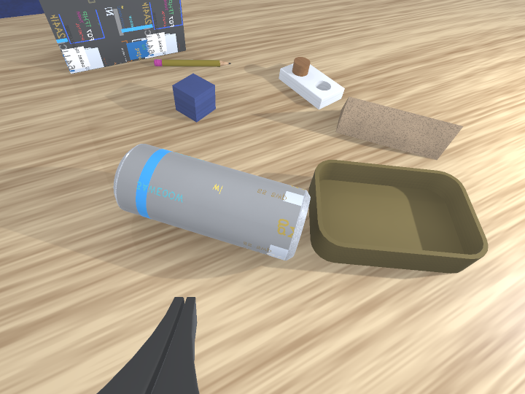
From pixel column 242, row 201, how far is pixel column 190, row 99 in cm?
~14.8 centimeters
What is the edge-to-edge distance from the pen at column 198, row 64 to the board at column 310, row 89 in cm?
~6.1 centimeters
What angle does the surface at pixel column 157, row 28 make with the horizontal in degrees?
~90°
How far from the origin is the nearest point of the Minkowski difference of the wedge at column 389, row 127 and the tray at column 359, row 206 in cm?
~4.5 centimeters
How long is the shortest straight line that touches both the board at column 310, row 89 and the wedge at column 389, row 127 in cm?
~1.4 centimeters
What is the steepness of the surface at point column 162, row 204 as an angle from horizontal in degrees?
~62°
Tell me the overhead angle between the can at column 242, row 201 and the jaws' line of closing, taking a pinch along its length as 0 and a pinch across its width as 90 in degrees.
~17°
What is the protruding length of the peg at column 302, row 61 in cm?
~1.3 centimeters
